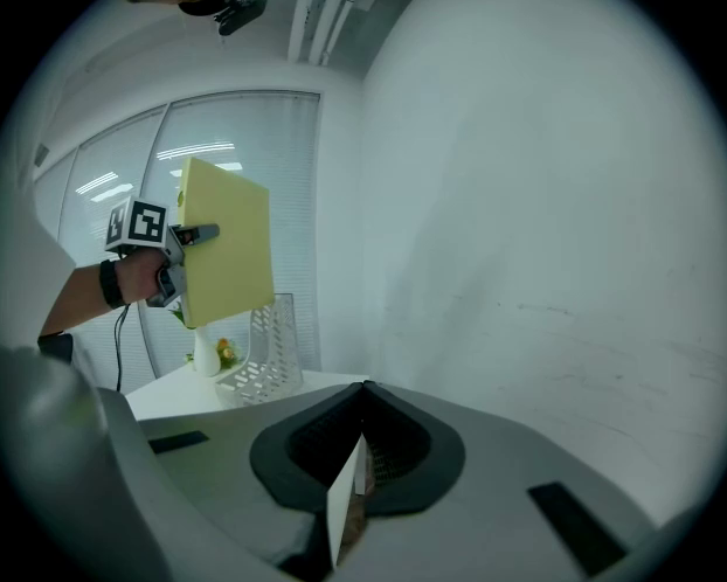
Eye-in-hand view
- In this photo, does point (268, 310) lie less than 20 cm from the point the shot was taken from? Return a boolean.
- false
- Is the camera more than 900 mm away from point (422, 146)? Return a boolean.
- false
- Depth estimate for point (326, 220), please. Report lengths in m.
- 0.961 m
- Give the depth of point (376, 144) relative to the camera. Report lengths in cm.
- 79.6 cm
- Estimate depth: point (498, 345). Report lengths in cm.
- 32.5 cm
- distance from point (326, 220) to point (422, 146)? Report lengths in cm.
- 63.3 cm
